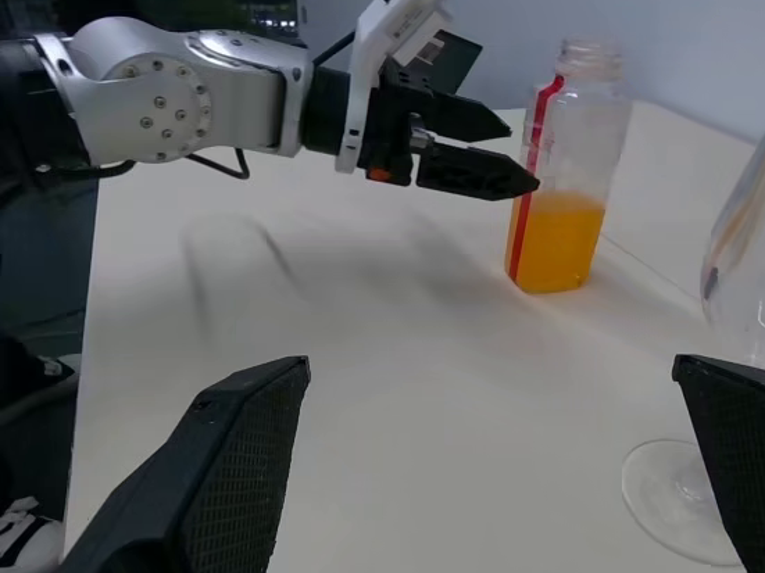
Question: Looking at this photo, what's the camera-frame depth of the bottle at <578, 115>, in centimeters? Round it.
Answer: Around 30 cm.

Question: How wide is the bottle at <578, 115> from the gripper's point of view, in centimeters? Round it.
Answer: I'd put it at 6 cm.

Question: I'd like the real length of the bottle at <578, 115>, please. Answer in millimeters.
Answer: I'd put the bottle at <578, 115> at 152 mm.

